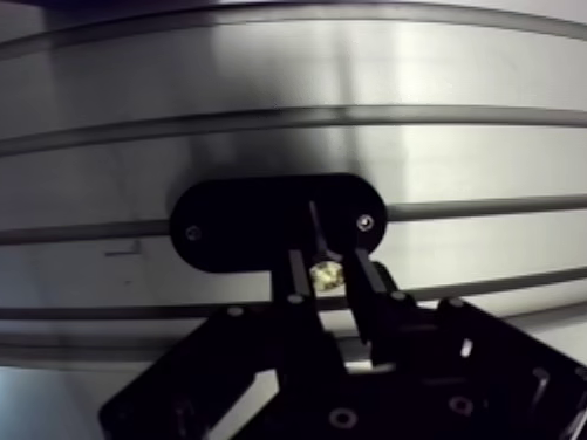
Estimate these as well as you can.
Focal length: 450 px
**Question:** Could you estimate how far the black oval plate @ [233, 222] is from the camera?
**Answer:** 20.7 centimetres.

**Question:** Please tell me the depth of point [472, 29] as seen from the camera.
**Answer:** 19.4 centimetres.

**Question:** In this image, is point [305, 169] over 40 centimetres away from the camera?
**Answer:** No.

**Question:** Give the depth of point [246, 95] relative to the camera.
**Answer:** 19.7 centimetres.

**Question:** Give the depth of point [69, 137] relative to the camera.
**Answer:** 20.0 centimetres.

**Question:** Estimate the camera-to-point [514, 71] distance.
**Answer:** 20.2 centimetres.

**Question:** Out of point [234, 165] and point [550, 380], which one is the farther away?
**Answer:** Point [234, 165].

